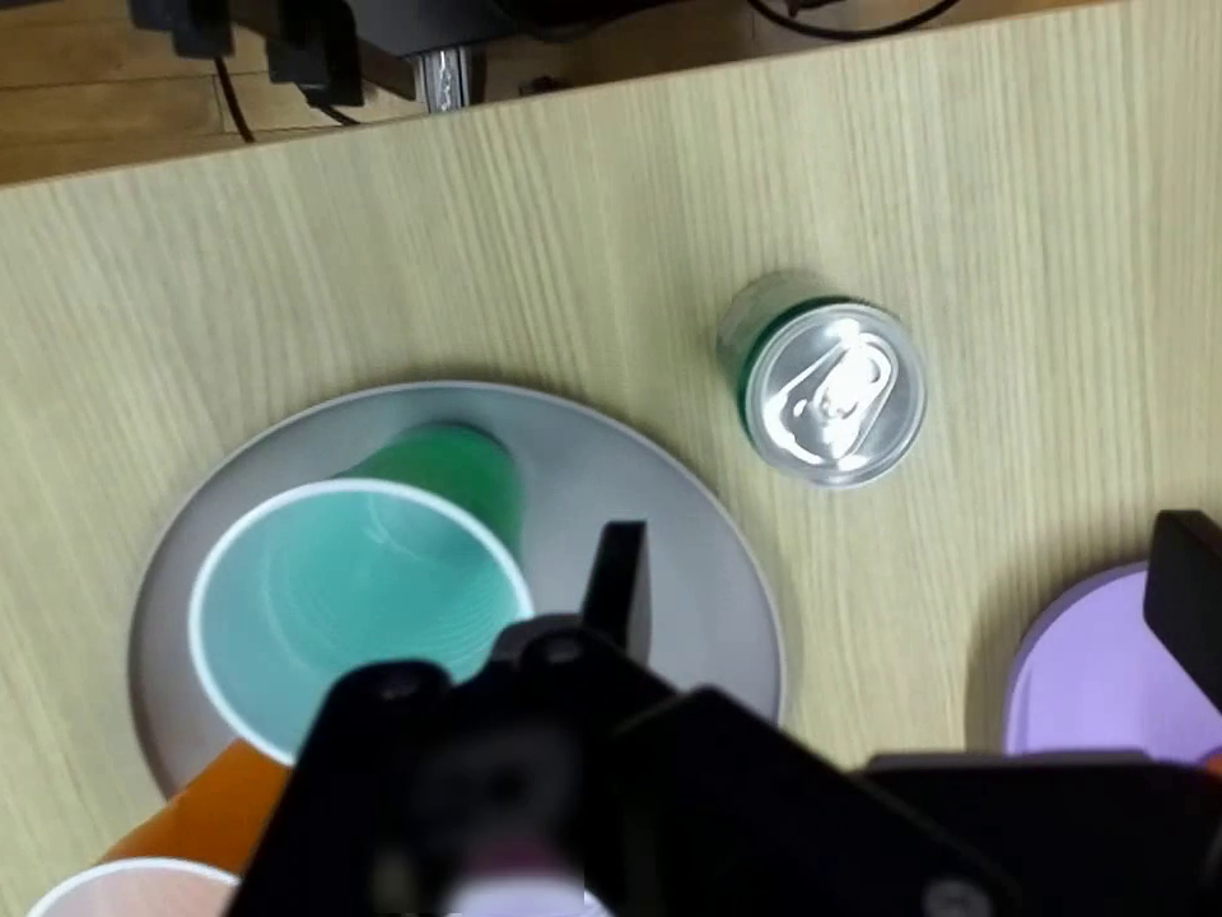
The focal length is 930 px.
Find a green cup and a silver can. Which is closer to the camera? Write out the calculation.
Green cup: at (363, 575), depth ≈ 33.3 cm
Silver can: at (815, 352), depth ≈ 26.1 cm
Depths: 26.1 < 33.3
Closer to the camera: silver can
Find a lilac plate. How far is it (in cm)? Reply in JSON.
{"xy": [1104, 696], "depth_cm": 42.3}
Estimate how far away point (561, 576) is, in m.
0.384
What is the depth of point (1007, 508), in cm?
39.7
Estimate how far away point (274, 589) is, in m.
0.284
